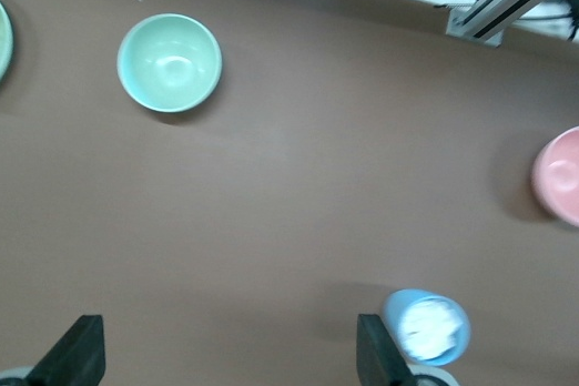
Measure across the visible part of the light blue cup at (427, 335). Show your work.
Real size ≈ 8.3 cm
Edge pixels: (427, 291), (427, 364)
Apparent size = 364 - 291 = 73 px
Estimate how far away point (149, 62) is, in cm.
60.6
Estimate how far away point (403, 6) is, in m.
0.637
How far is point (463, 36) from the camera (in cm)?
63.0
